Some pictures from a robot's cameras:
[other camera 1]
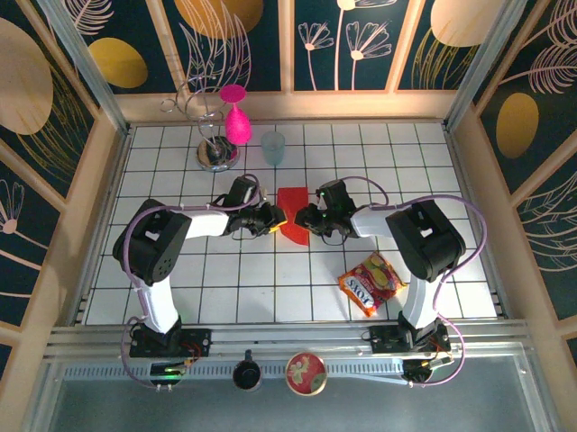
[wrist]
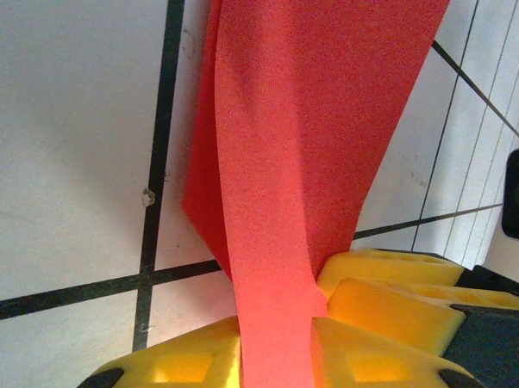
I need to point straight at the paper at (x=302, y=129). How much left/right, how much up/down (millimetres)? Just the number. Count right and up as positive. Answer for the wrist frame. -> (7, 46)
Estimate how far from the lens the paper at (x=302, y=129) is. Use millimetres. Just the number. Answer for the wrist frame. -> 110
